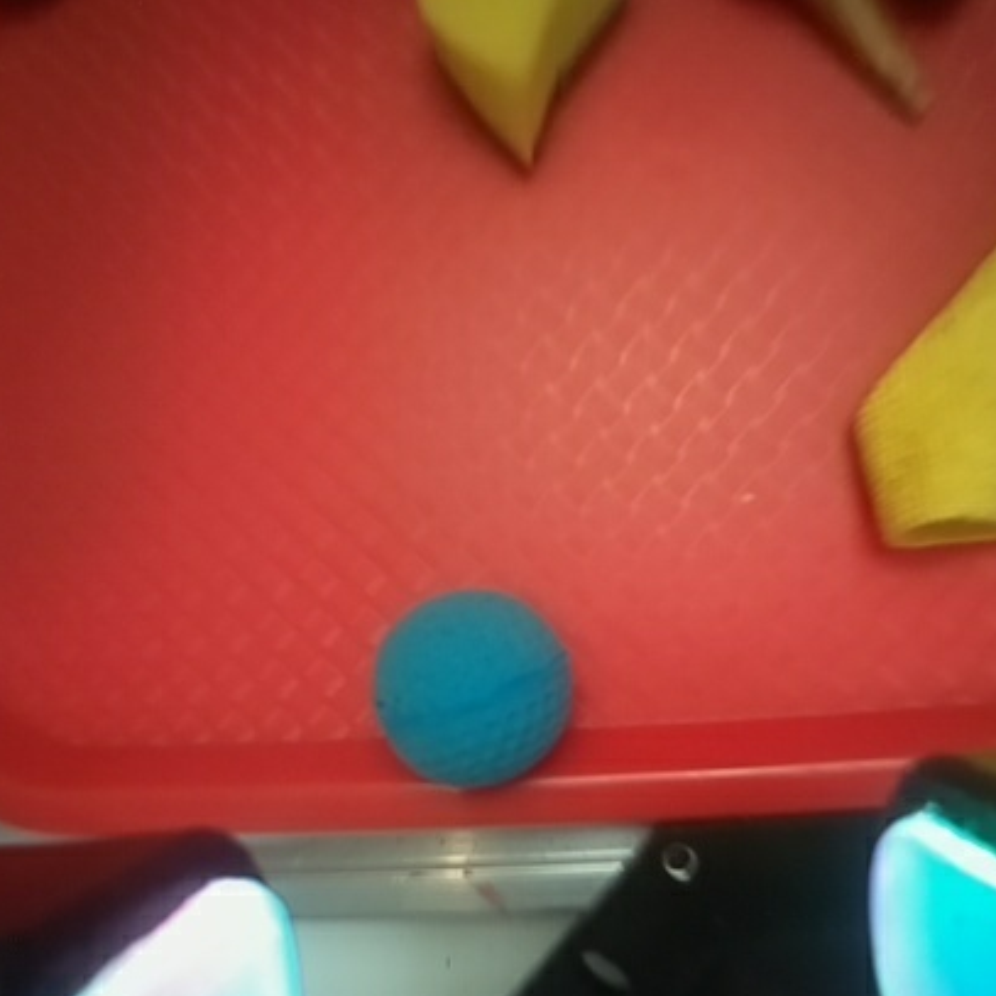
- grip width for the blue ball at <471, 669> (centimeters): 3.7
